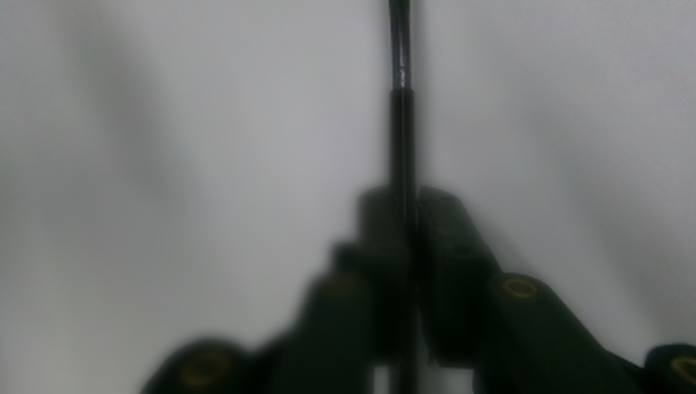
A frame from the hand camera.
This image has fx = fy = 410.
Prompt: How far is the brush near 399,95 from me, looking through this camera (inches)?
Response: 4.3in.

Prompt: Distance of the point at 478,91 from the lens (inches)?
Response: 5.2in.

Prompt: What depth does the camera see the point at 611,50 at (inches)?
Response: 5.1in.

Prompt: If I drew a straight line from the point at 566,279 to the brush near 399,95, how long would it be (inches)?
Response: 2.7in.

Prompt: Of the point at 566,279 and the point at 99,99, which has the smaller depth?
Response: The point at 566,279.

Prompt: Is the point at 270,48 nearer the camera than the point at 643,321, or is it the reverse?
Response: The point at 643,321.

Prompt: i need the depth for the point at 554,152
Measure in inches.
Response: 4.8in.

